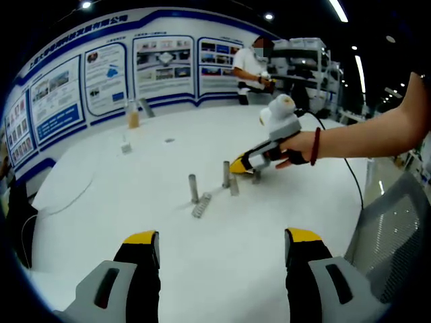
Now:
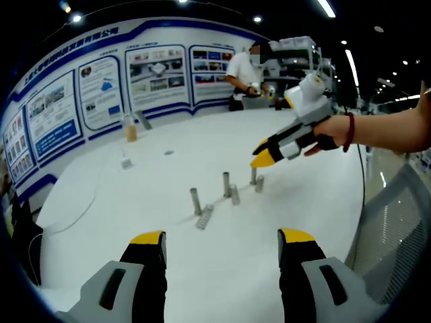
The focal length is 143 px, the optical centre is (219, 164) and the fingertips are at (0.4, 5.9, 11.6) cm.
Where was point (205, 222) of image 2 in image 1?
[201, 210]
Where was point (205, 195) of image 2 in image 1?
[204, 183]
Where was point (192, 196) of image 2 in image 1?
[191, 183]
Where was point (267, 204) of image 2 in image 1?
[265, 197]
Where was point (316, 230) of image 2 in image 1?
[318, 228]
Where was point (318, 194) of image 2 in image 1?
[316, 193]
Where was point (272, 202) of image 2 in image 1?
[271, 196]
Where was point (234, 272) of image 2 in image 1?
[230, 264]
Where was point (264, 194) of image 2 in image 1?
[262, 188]
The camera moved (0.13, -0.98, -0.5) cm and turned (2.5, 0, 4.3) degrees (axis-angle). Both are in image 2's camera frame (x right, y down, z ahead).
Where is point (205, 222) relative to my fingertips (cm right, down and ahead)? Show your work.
Match in image 1: (201, 210)
Lens distortion: small
With the camera's turn undone = (201, 210) rotated by (-2.5, 0, -4.3) degrees = (205, 218)
Parallax in y = 218 − 222 = -4 px, too small to triangulate
Estimated depth ≈ 24.0 cm
Right of the camera ≈ -2.5 cm
Down from the camera ≈ 10.2 cm
From the fingertips = (right, down, depth) − fingertips = (-2.5, 10.2, 24.0) − (0.4, 5.9, 11.6) = (-2.9, 4.3, 12.4) cm
If I closed now, would that point be between the fingertips? no
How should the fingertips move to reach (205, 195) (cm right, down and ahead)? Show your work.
Match in image 1: (204, 183)
Lens distortion: small
With the camera's turn undone = (204, 183) rotated by (-2.5, 0, -4.3) degrees = (206, 190)
Parallax in y = 190 − 195 = -5 px, too small to triangulate
Estimated depth ≈ 30.5 cm
Right of the camera = (x − centre x) × depth ÷ focal length = (205 − 219) × 30.5 ÷ 143 = -3.0 cm
Down from the camera = (y − centre y) × depth ÷ focal length = (195 − 164) × 30.5 ÷ 143 = 6.6 cm
From the fingertips = (right, down, depth) − fingertips = (-3.0, 6.6, 30.5) − (0.4, 5.9, 11.6) = (-3.4, 0.7, 18.9) cm
If I closed now, would that point be between the fingertips? no
